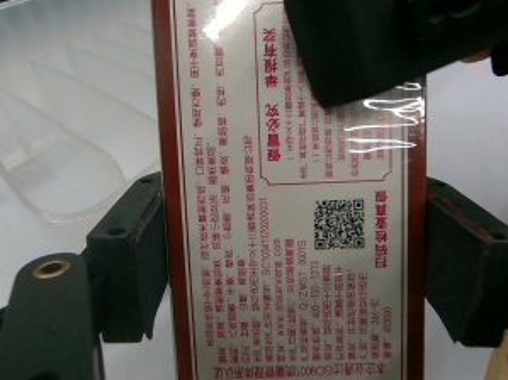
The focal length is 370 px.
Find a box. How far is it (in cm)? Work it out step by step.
Position in the image: (299, 211)
Endpoints: (182, 176), (406, 176)
Apparent size = 406 − 182 = 224 px
Physical size ≈ 4.4 cm
Distance from the camera = focal length × physical size ÷ apparent size = 370 × 4.4 ÷ 224 = 7.3 cm
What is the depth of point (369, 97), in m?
0.07
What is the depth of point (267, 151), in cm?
7.3
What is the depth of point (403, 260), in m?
0.07
